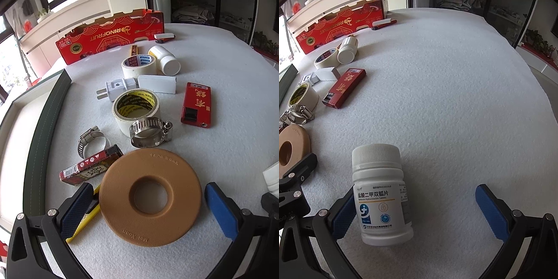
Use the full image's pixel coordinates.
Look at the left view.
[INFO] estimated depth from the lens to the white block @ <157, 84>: 6.3 inches
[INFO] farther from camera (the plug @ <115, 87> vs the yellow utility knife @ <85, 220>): the plug
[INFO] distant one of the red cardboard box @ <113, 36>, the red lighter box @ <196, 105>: the red cardboard box
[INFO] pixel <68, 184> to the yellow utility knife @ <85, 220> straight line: 1.9 inches
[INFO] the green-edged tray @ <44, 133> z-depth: 5.9 inches
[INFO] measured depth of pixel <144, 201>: 4.3 inches
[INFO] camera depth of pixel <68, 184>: 5.1 inches
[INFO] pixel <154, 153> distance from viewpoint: 4.3 inches
